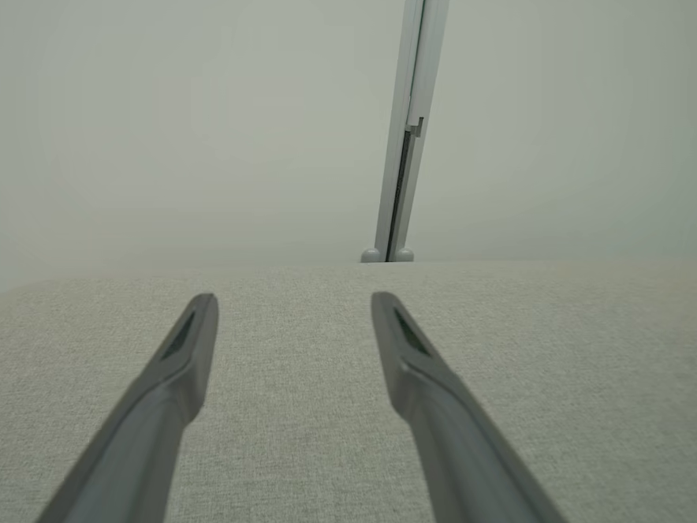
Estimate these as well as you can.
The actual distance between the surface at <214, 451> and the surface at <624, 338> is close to 37.4 centimeters.
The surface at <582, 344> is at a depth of 36.0 centimeters.
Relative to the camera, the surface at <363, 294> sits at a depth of 41.4 centimeters.
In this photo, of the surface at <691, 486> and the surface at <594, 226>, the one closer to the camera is the surface at <691, 486>.
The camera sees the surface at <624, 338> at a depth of 37.6 centimeters.
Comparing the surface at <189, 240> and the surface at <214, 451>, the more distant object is the surface at <189, 240>.
